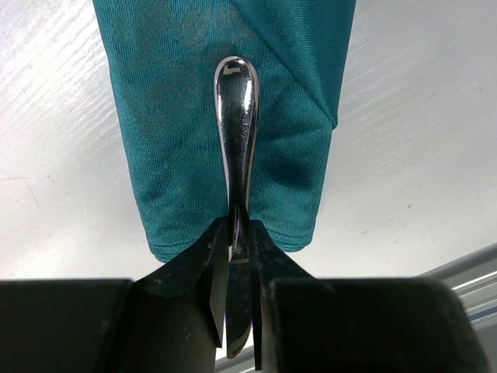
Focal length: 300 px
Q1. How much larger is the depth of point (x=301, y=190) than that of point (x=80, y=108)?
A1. Approximately 0.030 meters

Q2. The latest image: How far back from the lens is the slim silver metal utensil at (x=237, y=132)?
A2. Approximately 0.127 meters

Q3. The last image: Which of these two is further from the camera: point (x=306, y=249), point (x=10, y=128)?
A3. Point (x=306, y=249)

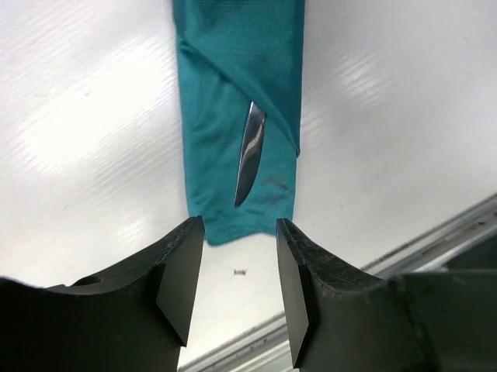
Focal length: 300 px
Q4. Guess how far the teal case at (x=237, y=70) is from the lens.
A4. Approximately 0.205 meters

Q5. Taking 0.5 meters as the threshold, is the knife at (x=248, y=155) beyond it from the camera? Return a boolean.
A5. False

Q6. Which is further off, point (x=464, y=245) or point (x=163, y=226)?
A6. Point (x=464, y=245)

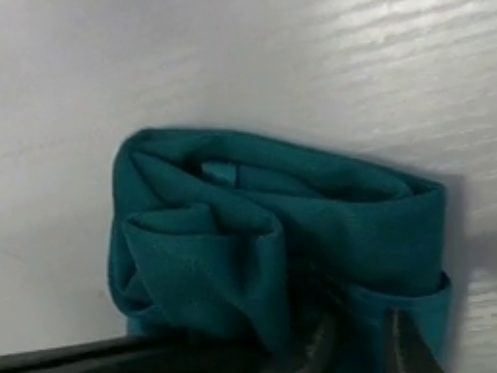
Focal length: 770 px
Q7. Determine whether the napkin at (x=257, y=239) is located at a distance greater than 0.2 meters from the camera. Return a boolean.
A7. False

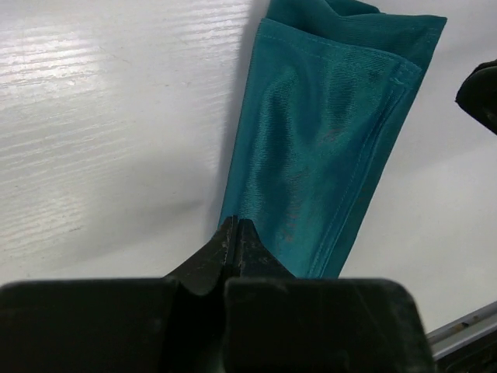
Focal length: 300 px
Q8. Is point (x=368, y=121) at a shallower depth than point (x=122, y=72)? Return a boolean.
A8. False

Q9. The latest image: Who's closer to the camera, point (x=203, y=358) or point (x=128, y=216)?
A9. Point (x=203, y=358)

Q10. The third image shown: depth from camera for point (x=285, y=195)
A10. Approximately 0.162 meters

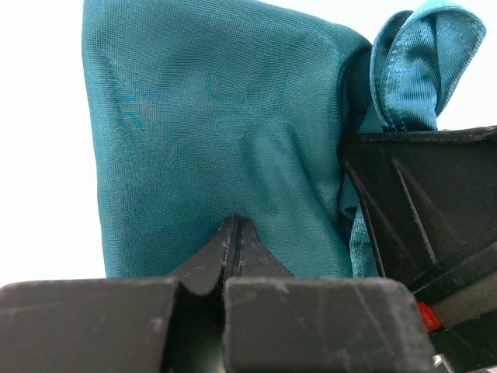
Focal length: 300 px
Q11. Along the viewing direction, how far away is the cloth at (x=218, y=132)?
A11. Approximately 0.128 meters

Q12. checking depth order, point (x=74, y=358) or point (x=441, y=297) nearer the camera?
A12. Point (x=74, y=358)

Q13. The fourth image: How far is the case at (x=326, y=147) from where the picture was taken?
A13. Approximately 0.166 meters

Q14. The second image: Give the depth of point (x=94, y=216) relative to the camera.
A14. Approximately 0.254 meters

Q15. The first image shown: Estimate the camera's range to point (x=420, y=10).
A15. Approximately 0.118 meters

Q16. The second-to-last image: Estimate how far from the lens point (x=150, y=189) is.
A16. Approximately 0.163 meters

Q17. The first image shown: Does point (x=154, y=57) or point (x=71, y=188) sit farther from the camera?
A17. Point (x=71, y=188)

